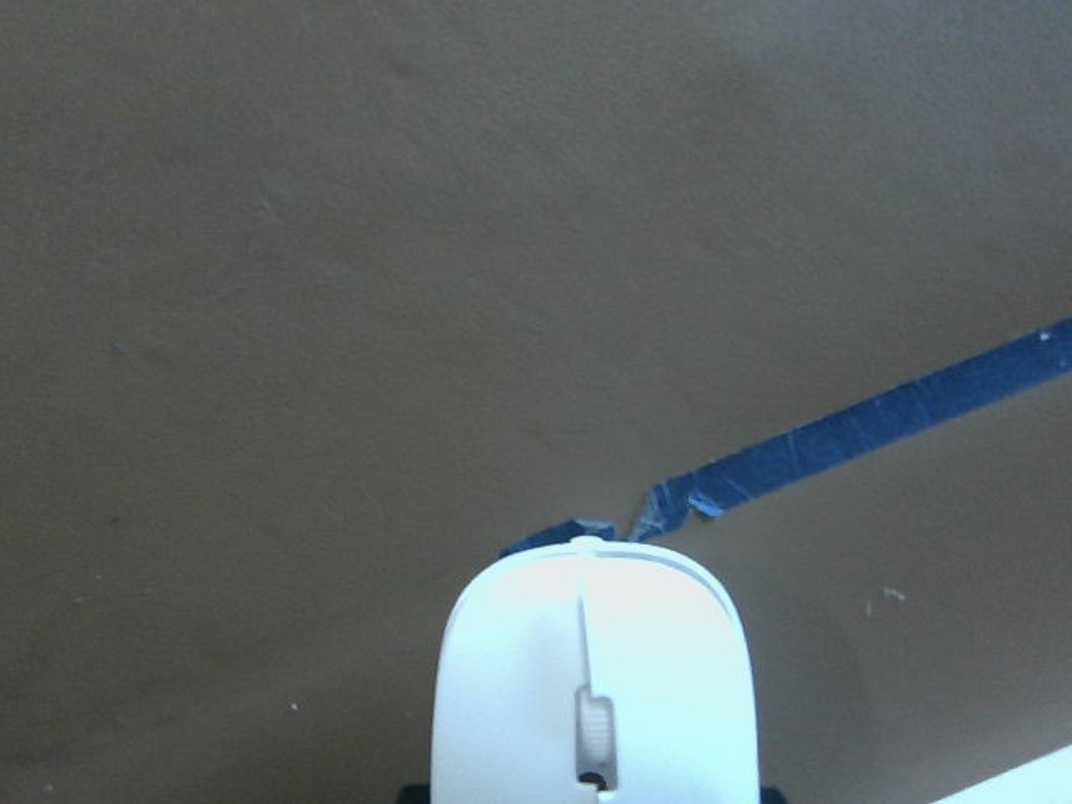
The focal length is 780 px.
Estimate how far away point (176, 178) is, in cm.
13.9
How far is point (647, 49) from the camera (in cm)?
13.7
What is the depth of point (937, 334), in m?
0.147
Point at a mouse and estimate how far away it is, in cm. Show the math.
Position in the image: (593, 677)
Edge pixels: (438, 669), (749, 669)
Span in pixels = 749 - 438 = 311 px
Actual span ~ 5.2 cm
Depth = focal length * actual span / span in pixels = 780 * 5.2 / 311 = 13.0 cm
